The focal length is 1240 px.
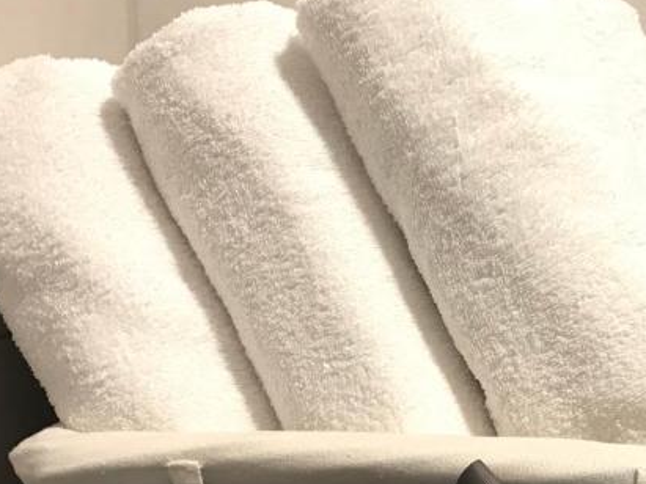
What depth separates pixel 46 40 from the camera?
0.84 meters

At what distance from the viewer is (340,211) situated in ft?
2.10

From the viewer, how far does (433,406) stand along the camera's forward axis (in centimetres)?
60

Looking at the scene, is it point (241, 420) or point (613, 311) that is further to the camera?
point (241, 420)

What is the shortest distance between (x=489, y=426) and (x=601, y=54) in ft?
0.76

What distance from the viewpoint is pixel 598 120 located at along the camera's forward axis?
614 mm

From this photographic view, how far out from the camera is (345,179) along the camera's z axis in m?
0.65

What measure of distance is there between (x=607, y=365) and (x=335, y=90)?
206 millimetres

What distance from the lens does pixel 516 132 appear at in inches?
23.1

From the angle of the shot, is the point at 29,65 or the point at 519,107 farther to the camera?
the point at 29,65

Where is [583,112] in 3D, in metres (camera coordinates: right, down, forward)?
(0.13, -0.06, 0.61)

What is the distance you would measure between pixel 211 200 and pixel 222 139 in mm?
32

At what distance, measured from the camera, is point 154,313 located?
2.17 feet

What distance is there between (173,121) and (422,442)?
9.0 inches

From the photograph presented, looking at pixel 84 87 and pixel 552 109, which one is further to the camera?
pixel 84 87

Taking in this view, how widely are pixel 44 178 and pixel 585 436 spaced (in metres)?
0.32

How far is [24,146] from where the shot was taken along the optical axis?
2.26 ft

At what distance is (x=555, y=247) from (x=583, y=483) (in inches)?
4.4

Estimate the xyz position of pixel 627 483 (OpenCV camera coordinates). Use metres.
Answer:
(0.13, 0.10, 0.52)

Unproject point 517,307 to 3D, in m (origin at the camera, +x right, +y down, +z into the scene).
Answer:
(0.09, 0.03, 0.57)

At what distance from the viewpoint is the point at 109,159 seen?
2.32 ft
